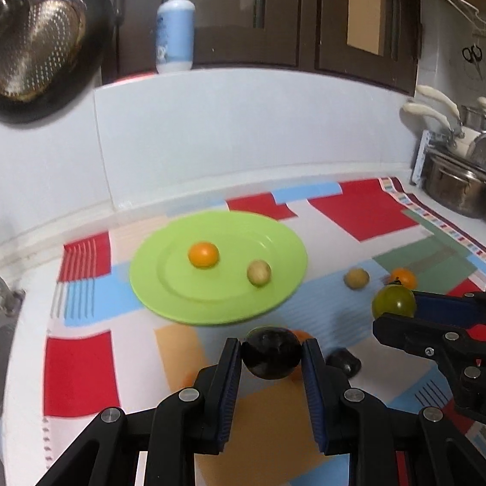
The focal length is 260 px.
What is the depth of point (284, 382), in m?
0.214
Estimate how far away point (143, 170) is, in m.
0.354
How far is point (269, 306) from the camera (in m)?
0.256
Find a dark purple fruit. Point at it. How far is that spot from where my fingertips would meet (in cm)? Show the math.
Where the fingertips would meet: pixel (270, 347), depth ≈ 13.1 cm
Dark purple fruit: pixel (271, 352), depth ≈ 10.9 cm
Forward = object depth − fingertip depth = 10.9 − 13.1 = -2.2 cm
Right of the fingertips ≈ 0.0 cm
Down from the fingertips ≈ -0.3 cm
Total distance = √(forward² + right² + down²) = √((-2.2)² + 0.0² + (-0.3)²) = 2.2 cm
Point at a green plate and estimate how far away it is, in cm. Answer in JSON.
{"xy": [171, 288], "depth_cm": 28.6}
